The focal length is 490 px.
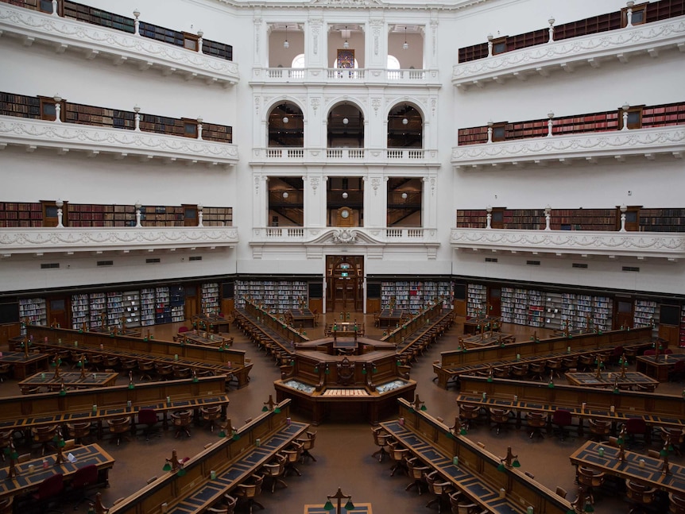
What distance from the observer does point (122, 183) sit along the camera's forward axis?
62.8ft

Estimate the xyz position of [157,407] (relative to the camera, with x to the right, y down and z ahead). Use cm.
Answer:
(-377, 308, 1009)

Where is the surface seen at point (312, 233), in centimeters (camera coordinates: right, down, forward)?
(-133, -103, 2206)

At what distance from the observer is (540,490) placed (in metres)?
6.31

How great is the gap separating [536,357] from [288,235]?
39.9 ft

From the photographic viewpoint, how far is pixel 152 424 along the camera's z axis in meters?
9.93

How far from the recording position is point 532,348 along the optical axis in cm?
1397

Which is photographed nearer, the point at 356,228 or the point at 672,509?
the point at 672,509

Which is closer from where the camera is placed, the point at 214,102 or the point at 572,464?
the point at 572,464

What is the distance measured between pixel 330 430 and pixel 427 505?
3.18 metres

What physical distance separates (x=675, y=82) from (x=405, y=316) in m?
12.2

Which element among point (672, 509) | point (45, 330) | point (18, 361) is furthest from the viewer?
point (45, 330)

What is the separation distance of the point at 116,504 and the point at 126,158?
51.4 feet

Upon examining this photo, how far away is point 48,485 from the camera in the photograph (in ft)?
21.8

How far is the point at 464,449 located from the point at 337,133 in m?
21.5

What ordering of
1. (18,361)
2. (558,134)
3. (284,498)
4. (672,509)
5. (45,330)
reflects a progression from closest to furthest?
(672,509)
(284,498)
(18,361)
(45,330)
(558,134)

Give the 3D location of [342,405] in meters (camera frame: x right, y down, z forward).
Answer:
(-0.01, 3.28, 10.91)

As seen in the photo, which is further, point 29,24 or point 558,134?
point 558,134

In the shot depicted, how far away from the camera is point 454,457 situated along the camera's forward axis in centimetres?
793

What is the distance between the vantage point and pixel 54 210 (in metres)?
17.3

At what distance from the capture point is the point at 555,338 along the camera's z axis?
14.7 meters

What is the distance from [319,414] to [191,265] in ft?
40.4

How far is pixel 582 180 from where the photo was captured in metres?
19.0
